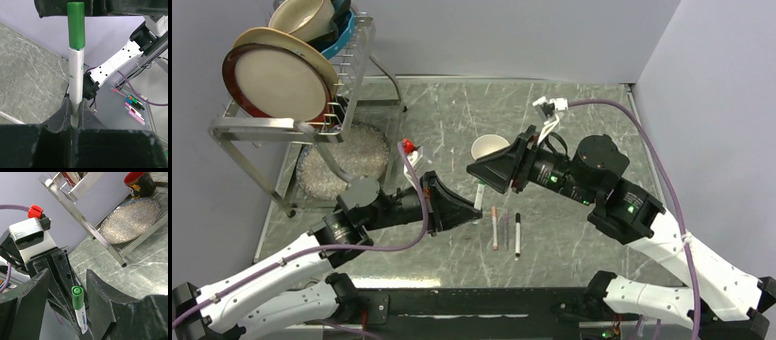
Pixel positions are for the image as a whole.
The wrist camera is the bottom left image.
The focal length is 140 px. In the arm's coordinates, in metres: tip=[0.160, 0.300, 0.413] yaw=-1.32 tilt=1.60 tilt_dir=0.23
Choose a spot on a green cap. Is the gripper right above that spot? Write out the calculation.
Green cap: pixel (78, 299)
Where the gripper would land: (159, 336)
Offset right in the picture ≈ 0.005 m, ignoring height (the point only appears left of the landing spot because of the viewpoint)
Offset up in the picture ≈ -0.026 m, ignoring height (the point only appears above the landing spot because of the viewpoint)
Picture right, in the arm's axes = (cos(yaw), sin(yaw)) = (cos(-1.32), sin(-1.32)) = (0.248, -0.969)
Picture up, in the arm's axes = (-sin(yaw), cos(yaw)) = (0.969, 0.248)
Move = offset right × picture right + offset up × picture up = 0.005 × (0.248, -0.969) + (-0.026) × (0.969, 0.248) = (-0.024, -0.011) m
Goal = tip + move = (0.160, 0.300) + (-0.024, -0.011) = (0.136, 0.289) m
Distance to move = √((-0.024)² + (-0.011)²) = 0.026 m
Lined up (within 0.02 m)? 0.026 ≥ 0.02, so no
